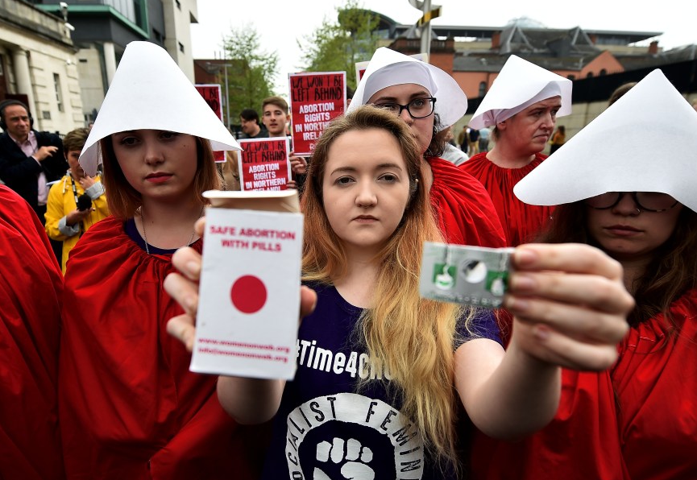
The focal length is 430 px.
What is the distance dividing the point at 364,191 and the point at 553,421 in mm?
948

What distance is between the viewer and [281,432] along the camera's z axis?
1.43 metres

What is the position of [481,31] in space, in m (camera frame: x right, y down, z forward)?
(21.92, -34.03, 71.99)

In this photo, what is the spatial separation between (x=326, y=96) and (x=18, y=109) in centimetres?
433

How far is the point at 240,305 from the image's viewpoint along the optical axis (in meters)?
0.91

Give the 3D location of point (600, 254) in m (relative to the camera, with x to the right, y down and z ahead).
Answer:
(0.46, 0.03, 0.77)

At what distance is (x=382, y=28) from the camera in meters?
62.8

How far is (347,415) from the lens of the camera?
4.25 feet

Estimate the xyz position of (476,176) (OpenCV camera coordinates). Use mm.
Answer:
(990, -479, 3308)

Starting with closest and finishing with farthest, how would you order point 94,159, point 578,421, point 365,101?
1. point 578,421
2. point 94,159
3. point 365,101

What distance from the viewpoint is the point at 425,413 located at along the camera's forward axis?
1237 mm

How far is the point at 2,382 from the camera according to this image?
160cm

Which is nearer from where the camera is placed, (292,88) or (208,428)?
(208,428)

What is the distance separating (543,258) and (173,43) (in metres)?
44.0

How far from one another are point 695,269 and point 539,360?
0.99 meters

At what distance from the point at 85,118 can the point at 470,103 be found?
22.1 m

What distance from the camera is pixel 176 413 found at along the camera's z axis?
5.31 feet

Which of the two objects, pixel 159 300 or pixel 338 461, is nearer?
pixel 338 461

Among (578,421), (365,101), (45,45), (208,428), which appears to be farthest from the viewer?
(45,45)

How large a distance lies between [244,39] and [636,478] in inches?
1188

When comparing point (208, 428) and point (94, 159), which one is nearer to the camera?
point (208, 428)

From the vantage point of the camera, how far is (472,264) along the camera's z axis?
0.86 metres

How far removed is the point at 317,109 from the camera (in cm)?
378
